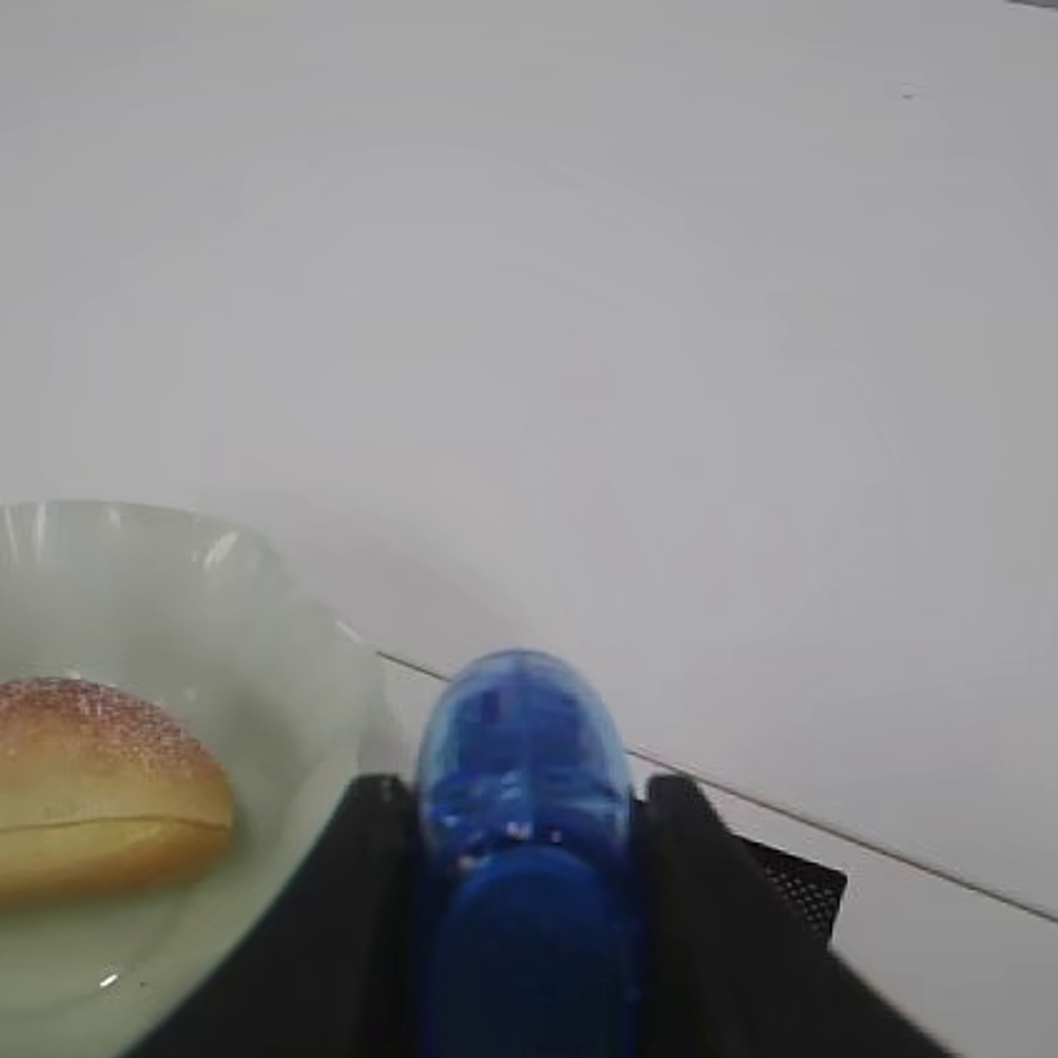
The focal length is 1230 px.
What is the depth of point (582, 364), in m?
0.543
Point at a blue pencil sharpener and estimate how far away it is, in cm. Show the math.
Location: (525, 878)
Opposite edges: (426, 890), (634, 892)
Size in the image = √((634 − 426)² + (892 − 890)²) = 208 px
Actual size ≈ 1.7 cm
Depth = focal length × actual size / size in the image = 1230 × 1.7 / 208 = 10.1 cm
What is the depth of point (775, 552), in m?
0.469
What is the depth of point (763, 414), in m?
0.518
